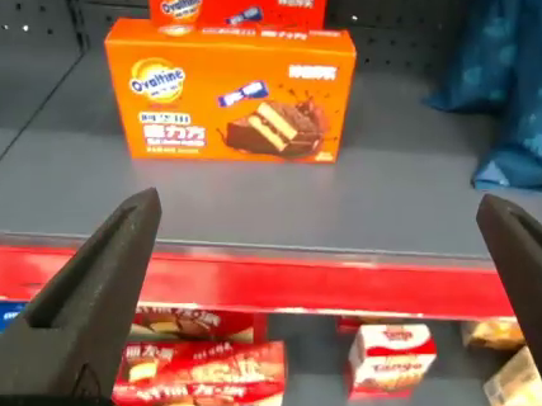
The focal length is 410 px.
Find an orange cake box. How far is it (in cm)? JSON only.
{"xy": [231, 94], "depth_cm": 32.4}
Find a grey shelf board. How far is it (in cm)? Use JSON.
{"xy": [389, 202], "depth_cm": 34.2}
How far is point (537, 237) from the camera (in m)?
0.101
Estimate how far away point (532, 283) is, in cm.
9.5
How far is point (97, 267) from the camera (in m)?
0.089
